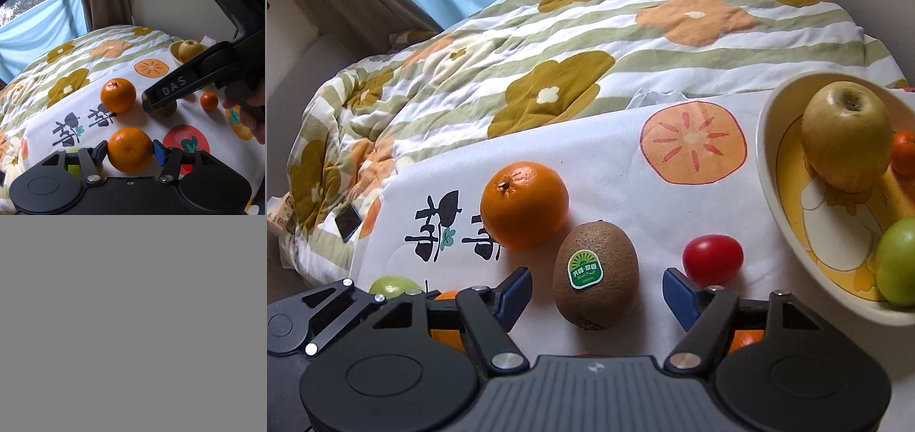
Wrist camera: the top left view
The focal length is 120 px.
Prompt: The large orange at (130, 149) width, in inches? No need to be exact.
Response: ~2 inches

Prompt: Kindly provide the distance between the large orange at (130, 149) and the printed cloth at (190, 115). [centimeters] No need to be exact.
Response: ~14 centimeters

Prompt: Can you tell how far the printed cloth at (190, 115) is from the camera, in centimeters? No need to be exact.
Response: ~20 centimeters

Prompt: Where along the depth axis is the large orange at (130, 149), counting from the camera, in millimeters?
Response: ~121 millimeters

